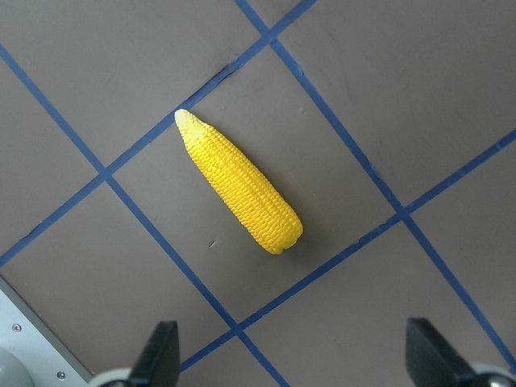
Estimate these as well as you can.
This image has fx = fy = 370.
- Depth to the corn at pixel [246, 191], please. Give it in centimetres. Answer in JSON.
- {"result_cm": 37.5}
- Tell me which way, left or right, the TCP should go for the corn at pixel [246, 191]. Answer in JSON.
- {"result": "left"}
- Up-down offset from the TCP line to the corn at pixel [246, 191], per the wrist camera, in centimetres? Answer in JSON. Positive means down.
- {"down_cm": -3.8}
